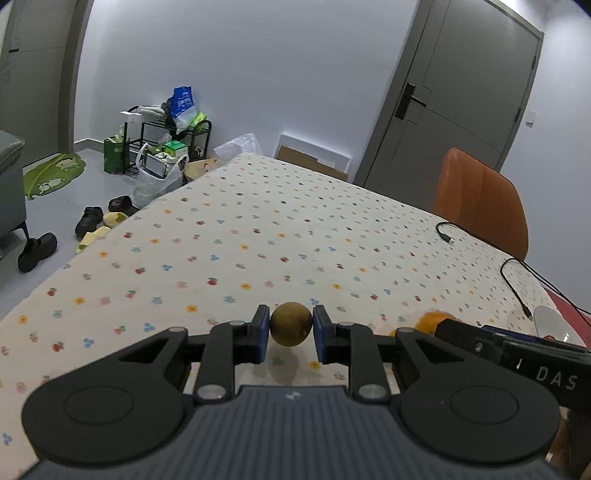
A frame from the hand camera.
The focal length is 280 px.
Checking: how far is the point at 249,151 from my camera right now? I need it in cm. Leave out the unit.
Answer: 151.5
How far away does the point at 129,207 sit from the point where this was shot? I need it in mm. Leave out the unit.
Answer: 1440
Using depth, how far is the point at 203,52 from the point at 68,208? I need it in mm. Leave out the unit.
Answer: 1336
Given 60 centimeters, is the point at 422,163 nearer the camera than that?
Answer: No
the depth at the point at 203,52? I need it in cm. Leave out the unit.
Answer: 142.2
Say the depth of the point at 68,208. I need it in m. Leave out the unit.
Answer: 1.287
